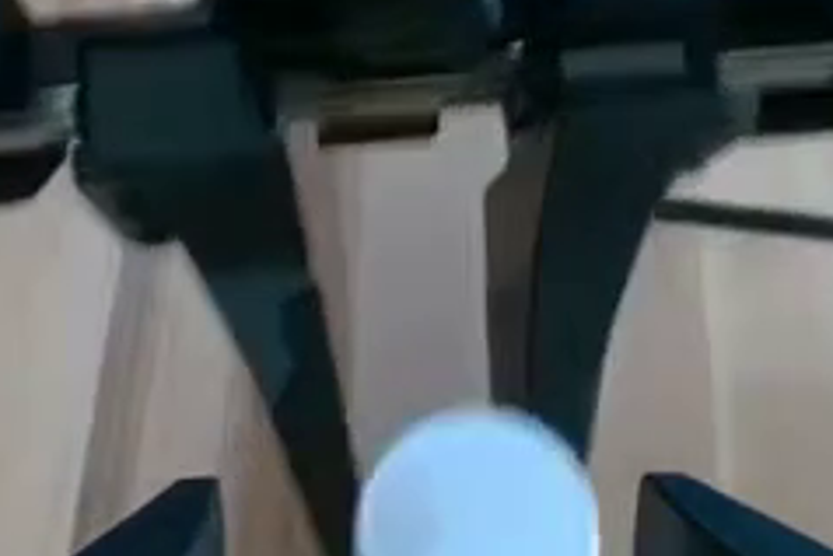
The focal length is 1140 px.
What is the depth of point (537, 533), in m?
0.132
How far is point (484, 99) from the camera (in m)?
0.186
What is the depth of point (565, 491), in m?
0.134
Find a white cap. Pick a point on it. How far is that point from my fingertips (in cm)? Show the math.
Where the fingertips would meet: at (451, 518), depth ≈ 10.9 cm
White cap: at (477, 529), depth ≈ 13.2 cm
Forward = object depth − fingertip depth = 13.2 − 10.9 = 2.3 cm
Right of the fingertips ≈ 0.5 cm
Down from the fingertips ≈ 0.5 cm
Straight-line distance = √(forward² + right² + down²) = √(2.3² + 0.5² + 0.5²) = 2.4 cm
